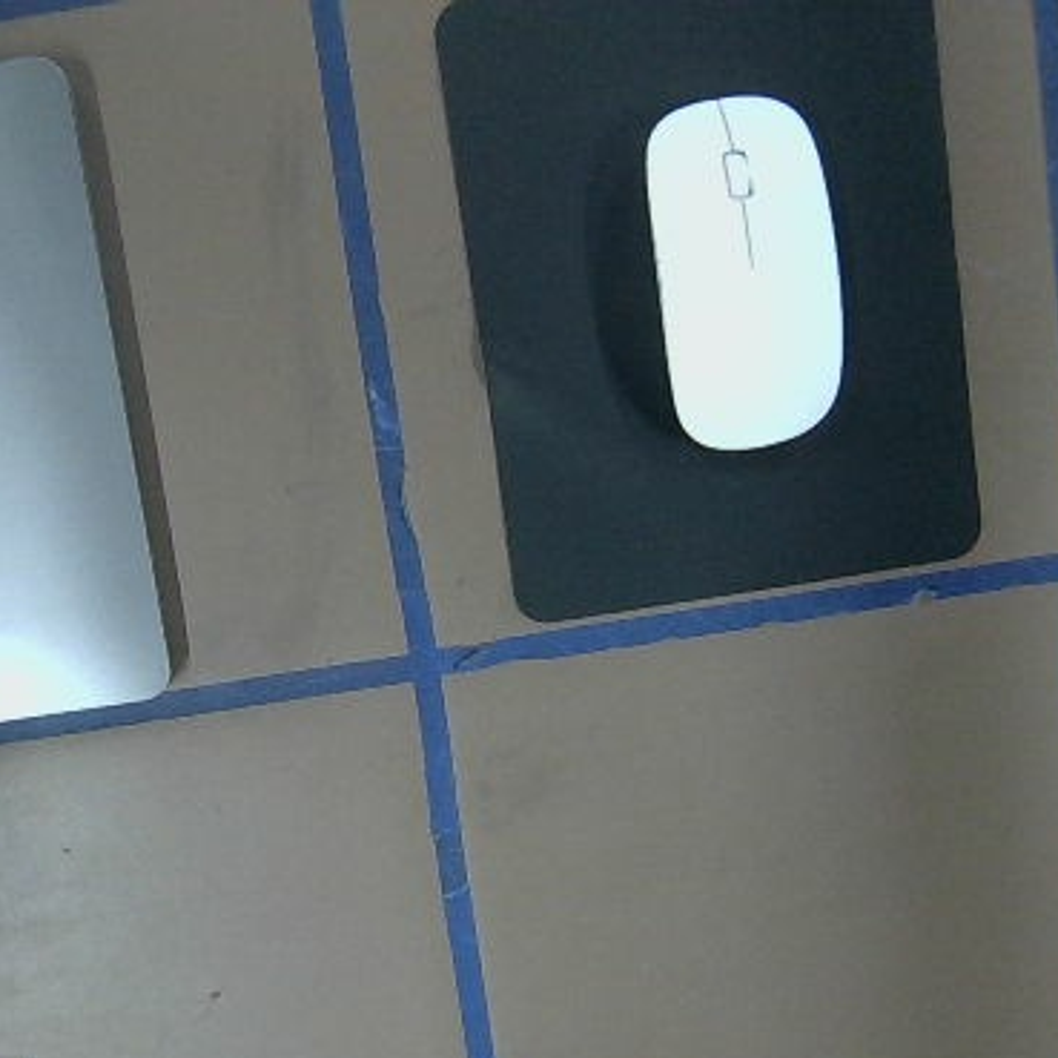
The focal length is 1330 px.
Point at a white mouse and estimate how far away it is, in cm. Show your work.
Location: (744, 230)
Endpoints: (728, 96), (767, 446)
Size in the image = √((767 - 728)² + (446 - 96)²) = 352 px
Real size ≈ 11.2 cm
Distance from the camera = focal length × real size / size in the image = 1330 × 11.2 / 352 = 42.3 cm
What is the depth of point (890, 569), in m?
0.464
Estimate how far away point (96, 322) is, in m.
0.441
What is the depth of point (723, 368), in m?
0.431
